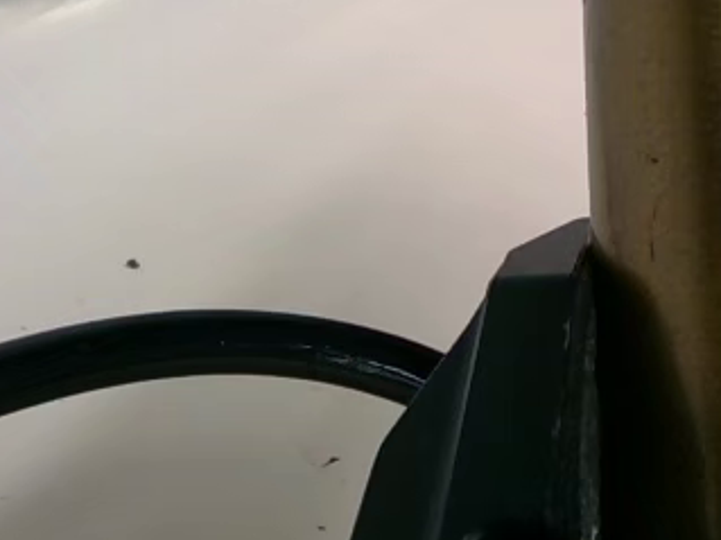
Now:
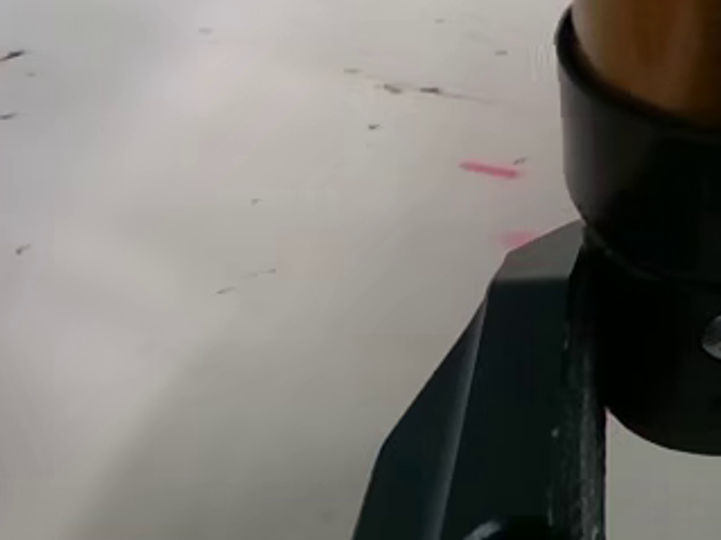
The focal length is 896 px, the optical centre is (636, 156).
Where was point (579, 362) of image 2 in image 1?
on the gripper
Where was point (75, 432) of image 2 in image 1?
out of view
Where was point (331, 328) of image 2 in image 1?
out of view
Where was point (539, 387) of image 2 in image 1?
on the gripper
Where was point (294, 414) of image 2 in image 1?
out of view
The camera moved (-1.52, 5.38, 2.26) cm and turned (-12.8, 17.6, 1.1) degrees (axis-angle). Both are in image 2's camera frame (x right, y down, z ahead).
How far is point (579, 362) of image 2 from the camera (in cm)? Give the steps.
In image 1: it moves with the camera, so can't triangulate
Estimated depth: about 7.1 cm
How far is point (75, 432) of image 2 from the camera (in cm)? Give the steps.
In image 1: out of view, so can't triangulate
Estimated depth: about 11.6 cm
